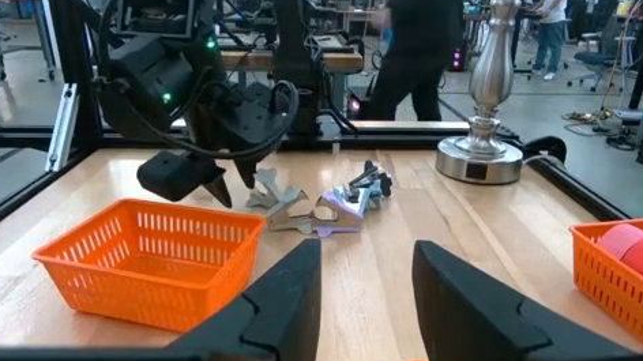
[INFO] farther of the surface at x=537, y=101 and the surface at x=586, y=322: surface at x=537, y=101
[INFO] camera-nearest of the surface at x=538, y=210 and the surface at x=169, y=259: surface at x=169, y=259
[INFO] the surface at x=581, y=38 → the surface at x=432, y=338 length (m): 5.122
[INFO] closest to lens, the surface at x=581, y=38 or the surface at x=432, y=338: surface at x=432, y=338
